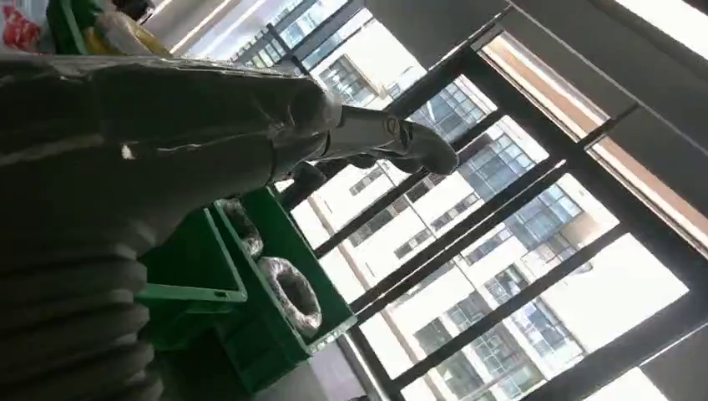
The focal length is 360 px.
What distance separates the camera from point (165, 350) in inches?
15.52

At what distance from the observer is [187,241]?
0.448m
